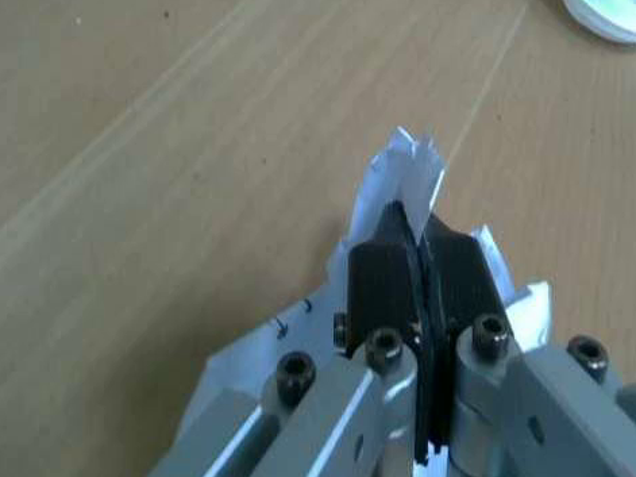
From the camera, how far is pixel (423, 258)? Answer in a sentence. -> Pixel (423, 258) sits about 11.6 centimeters away.
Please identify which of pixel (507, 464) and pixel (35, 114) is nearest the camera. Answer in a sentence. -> It's pixel (507, 464).
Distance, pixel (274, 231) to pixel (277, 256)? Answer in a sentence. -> It comes to 1.0 centimeters.
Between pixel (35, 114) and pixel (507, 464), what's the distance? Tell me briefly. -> Looks like 23.7 centimeters.
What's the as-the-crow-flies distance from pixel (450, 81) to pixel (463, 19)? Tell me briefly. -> Around 4.8 centimeters, point to point.
